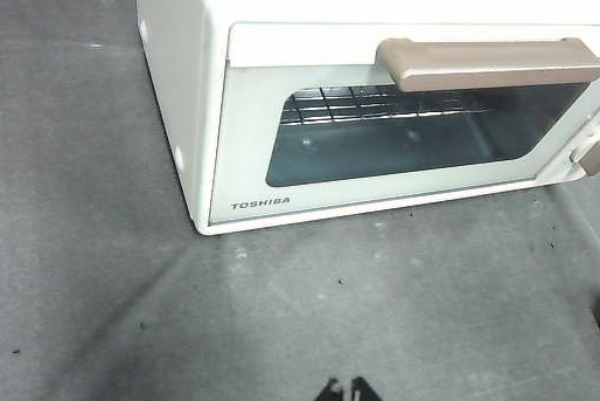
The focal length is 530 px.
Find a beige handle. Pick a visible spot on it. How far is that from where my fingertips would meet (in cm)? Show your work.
Where the fingertips would meet: pixel (348, 374), depth ~ 13.3 cm
Beige handle: pixel (421, 67), depth ~ 25.9 cm
Forward = object depth - fingertip depth = 25.9 - 13.3 = 12.6 cm
Right of the fingertips ~ 3.6 cm
Down from the fingertips ~ -12.4 cm
Straight-line distance = sqrt(forward**2 + right**2 + down**2) = sqrt(12.6**2 + 3.6**2 + (-12.4)**2) = 18.0 cm
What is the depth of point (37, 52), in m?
0.432
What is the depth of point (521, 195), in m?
0.513
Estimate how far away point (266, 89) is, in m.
0.267
